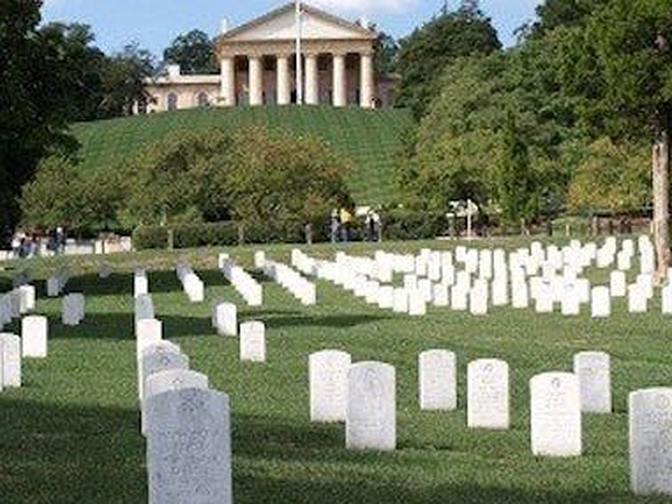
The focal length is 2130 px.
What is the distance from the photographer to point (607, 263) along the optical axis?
177 feet

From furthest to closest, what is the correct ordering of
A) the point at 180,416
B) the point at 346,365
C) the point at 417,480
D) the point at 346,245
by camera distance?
the point at 346,245, the point at 346,365, the point at 417,480, the point at 180,416

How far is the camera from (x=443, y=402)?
20034 millimetres

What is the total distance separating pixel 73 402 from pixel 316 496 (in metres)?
6.73

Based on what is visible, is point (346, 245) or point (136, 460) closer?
point (136, 460)

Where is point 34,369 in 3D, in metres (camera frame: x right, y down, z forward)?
(-3.35, 1.30, 23.62)

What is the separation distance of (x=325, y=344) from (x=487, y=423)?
11073 mm

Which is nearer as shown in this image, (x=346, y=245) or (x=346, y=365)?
(x=346, y=365)

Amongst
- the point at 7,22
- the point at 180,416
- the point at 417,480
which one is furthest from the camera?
the point at 7,22

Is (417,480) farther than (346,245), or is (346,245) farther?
(346,245)

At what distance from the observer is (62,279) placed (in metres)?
47.7

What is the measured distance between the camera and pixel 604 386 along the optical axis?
19877 millimetres

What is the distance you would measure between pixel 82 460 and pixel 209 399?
383 centimetres

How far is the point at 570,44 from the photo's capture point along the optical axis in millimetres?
47457

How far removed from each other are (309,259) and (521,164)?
21861 millimetres

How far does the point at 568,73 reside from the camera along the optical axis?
47735 millimetres

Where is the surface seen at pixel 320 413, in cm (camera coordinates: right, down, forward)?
(-14, 140, 1845)

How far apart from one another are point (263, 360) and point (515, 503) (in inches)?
503

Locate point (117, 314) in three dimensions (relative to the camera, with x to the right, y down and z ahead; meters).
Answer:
(-3.92, 1.12, 38.17)

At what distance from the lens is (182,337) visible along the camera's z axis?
3013 centimetres

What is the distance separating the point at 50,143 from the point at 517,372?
22.9 m

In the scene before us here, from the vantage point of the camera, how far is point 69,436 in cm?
1622

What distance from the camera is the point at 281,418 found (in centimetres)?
1855
